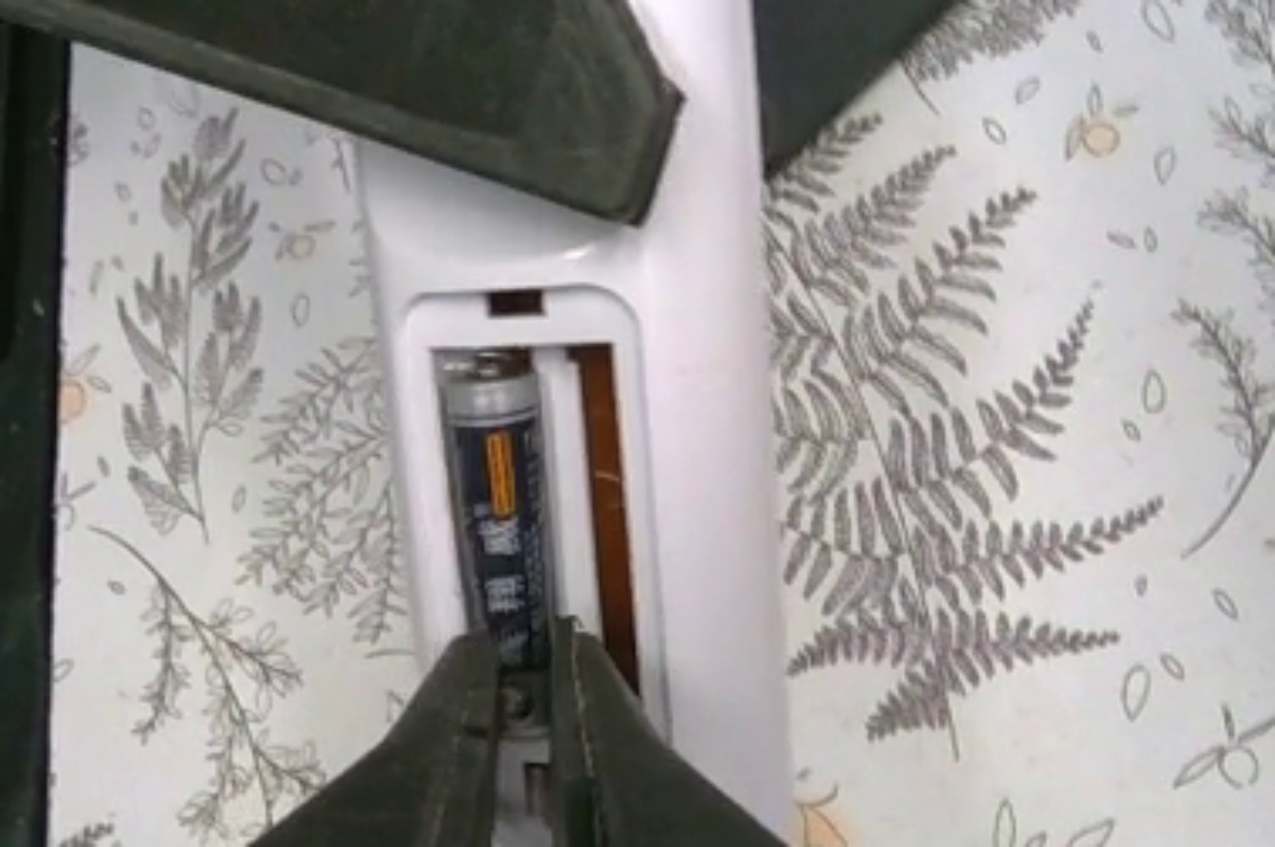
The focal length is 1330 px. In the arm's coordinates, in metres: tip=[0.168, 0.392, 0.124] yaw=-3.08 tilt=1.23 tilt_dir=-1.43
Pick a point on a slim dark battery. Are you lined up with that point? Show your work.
Slim dark battery: at (492, 388)
Where the gripper would land if lowered straight down: (530, 665)
Gap right in the picture ≈ 0.000 m
Gap up in the picture ≈ 0.025 m
Picture right, in the arm's axes = (cos(yaw), sin(yaw)) = (cos(-3.08), sin(-3.08)) = (-0.998, -0.062)
Picture up, in the arm's axes = (-sin(yaw), cos(yaw)) = (0.062, -0.998)
Move = gap right · picture right + gap up · picture up = 0.000 · (-0.998, -0.062) + 0.025 · (0.062, -0.998) = (0.002, -0.025) m
New position = tip + move = (0.168, 0.392) + (0.002, -0.025) = (0.170, 0.367) m
Distance to move = √(0.002² + (-0.025)²) = 0.025 m
Lined up (within 0.02 m)? 0.025 ≥ 0.02, so no
